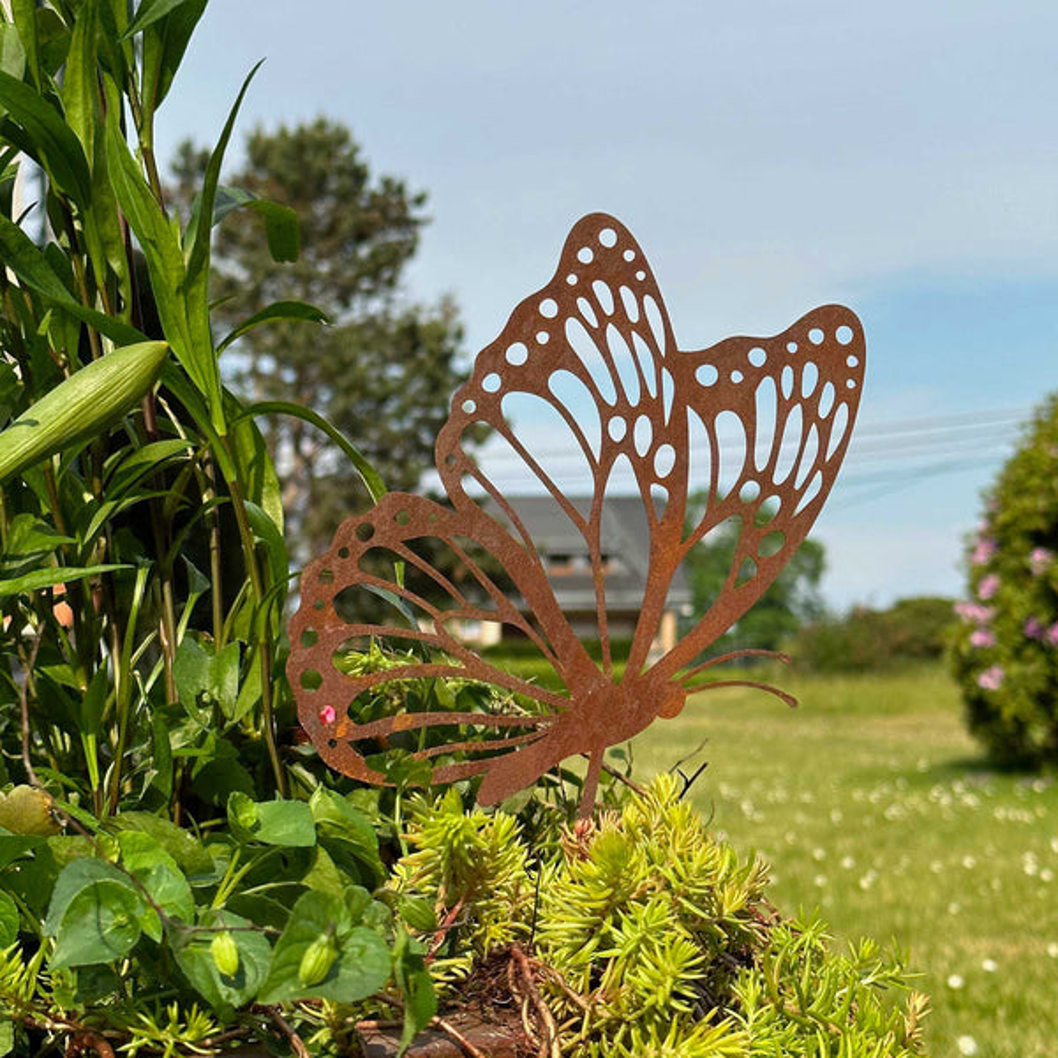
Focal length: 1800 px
Input: For a 8 cm opening, is the butterfly wing near (x=418, y=639) narrow enough?
Output: No.
Input: Tell me the distance from the viewpoint to the long green leaf near (x=330, y=432). I need it in cm. A rough figure will do. Reply in plain English.
Output: 94 cm.
Input: The butterfly wing near (x=418, y=639) — depth? I need it in cm. A rough figure will do. Reply in plain English.
Output: The butterfly wing near (x=418, y=639) sits about 92 cm away.
